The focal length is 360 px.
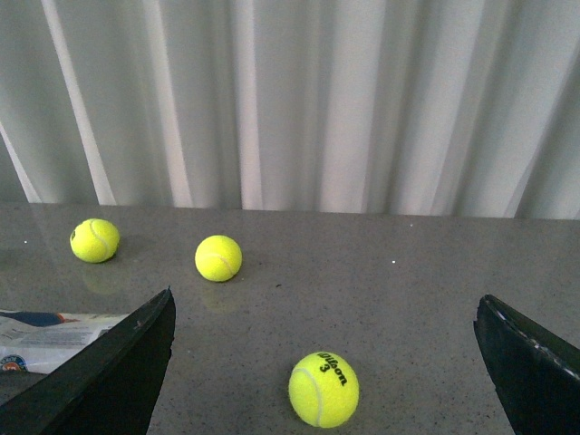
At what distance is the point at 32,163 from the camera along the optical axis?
2.192 ft

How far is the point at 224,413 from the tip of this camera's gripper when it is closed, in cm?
31.6

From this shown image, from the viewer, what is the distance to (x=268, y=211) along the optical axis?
2.356 feet

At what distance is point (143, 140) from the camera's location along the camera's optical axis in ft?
2.263

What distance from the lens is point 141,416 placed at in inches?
3.28

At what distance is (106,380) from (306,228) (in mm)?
601

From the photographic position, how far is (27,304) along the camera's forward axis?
0.486m

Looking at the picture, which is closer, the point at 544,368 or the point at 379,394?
the point at 544,368

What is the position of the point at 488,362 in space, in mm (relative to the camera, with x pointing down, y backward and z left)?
(37, -94, -52)

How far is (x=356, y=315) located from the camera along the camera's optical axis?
1.562ft

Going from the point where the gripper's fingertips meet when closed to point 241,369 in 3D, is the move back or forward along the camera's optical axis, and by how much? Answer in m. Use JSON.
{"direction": "forward", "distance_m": 0.301}

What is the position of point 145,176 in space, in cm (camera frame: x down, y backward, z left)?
(-9.2, -72.9, 29.3)

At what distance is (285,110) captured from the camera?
621 millimetres

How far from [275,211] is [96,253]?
32.6 cm

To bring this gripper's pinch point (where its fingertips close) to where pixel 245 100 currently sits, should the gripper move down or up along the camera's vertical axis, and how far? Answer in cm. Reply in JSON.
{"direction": "up", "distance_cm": 22.7}

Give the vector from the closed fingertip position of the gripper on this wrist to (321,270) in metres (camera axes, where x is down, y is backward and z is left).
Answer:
(0.052, -0.457, -0.040)

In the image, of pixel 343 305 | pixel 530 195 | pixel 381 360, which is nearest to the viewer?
pixel 381 360

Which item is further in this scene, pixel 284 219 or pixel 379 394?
pixel 284 219

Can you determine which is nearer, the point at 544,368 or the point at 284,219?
the point at 544,368

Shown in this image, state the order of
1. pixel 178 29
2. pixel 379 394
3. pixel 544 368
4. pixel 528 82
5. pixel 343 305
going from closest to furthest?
pixel 544 368 → pixel 379 394 → pixel 343 305 → pixel 178 29 → pixel 528 82

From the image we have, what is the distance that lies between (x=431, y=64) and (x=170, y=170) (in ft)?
1.631

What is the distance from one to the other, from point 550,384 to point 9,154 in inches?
32.60

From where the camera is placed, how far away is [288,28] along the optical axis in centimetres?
55.2

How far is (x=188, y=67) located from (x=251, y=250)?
12.47 inches

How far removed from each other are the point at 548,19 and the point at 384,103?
264 millimetres

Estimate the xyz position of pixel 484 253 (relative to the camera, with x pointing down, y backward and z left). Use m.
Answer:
(0.054, -0.611, -0.330)

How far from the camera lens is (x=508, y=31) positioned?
1.848 feet
